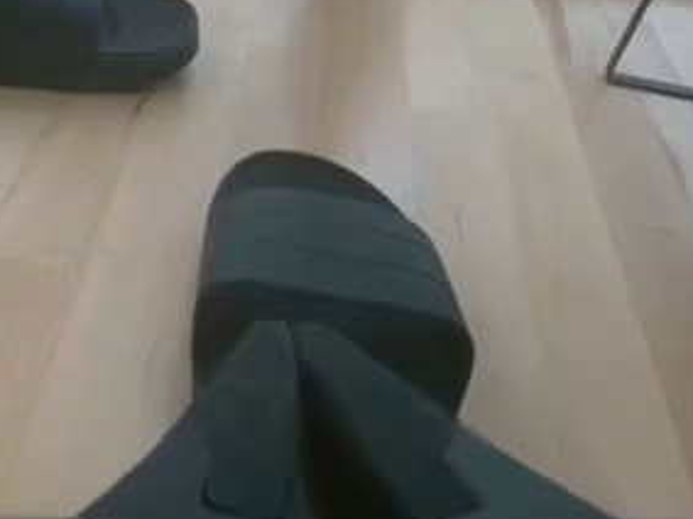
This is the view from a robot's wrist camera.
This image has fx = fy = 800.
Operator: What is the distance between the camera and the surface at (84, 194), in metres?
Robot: 0.35
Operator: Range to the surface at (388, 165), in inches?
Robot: 16
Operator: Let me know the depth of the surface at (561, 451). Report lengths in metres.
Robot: 0.30
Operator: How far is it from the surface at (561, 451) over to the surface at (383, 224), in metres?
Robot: 0.10
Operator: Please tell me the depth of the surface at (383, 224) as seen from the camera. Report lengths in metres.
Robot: 0.29
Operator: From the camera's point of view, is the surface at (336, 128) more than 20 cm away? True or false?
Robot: True.
